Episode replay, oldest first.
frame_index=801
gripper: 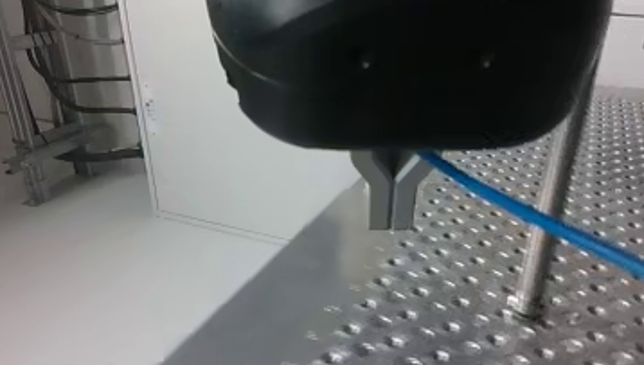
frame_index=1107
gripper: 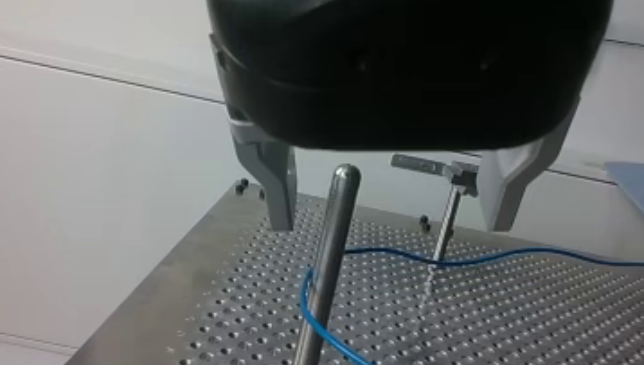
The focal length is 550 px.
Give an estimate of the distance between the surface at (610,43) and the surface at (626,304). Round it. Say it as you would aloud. eighty-four centimetres
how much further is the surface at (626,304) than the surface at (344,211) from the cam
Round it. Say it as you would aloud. thirty-four centimetres
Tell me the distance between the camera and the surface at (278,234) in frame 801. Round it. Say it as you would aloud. one hundred fifty-five centimetres
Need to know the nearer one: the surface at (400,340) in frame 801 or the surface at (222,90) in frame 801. the surface at (400,340) in frame 801
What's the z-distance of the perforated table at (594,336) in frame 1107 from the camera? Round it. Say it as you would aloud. forty-eight centimetres
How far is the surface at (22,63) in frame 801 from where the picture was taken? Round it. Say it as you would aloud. one hundred seventy-eight centimetres
